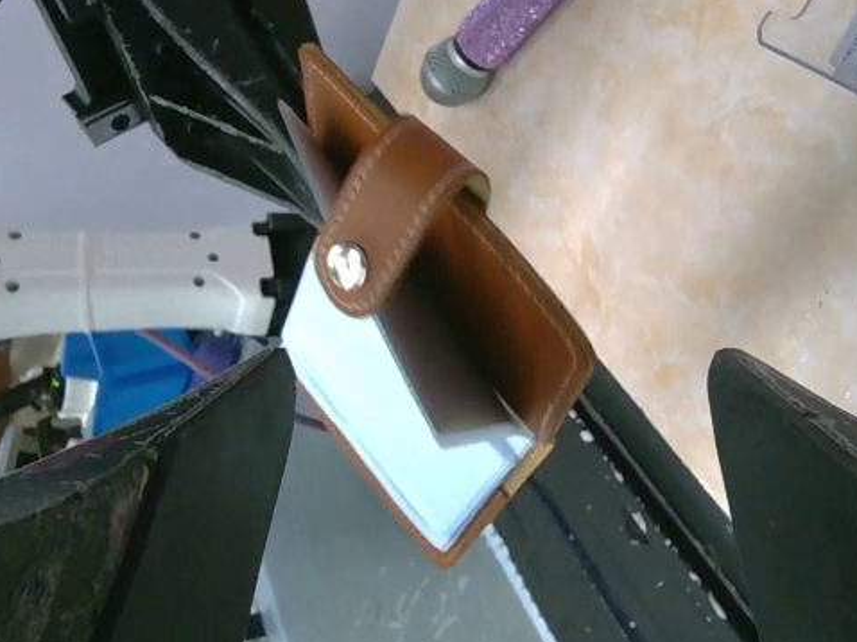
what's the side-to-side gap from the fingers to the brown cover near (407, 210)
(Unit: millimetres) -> Left by 18 millimetres.
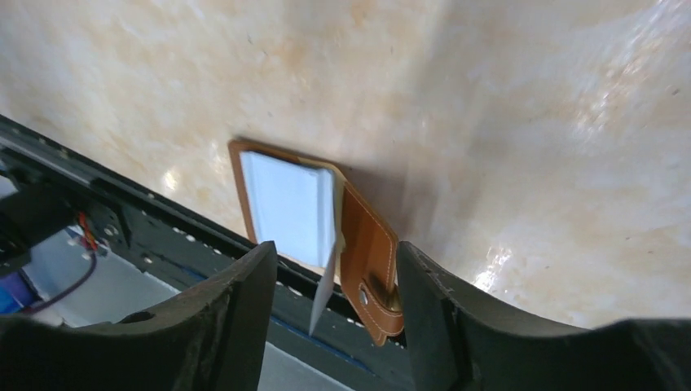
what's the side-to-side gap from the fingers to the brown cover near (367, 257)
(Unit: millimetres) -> Right by 18 millimetres.
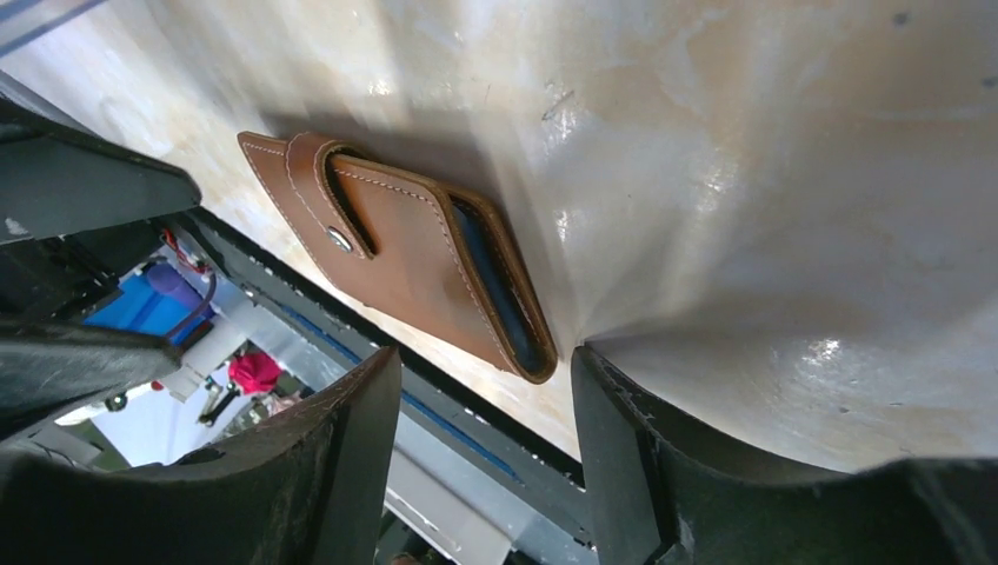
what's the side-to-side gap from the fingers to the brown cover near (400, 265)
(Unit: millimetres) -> Left by 24 millimetres.
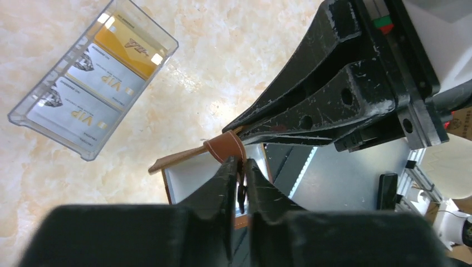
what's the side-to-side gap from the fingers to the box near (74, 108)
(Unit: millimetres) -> Left by 223 millimetres.
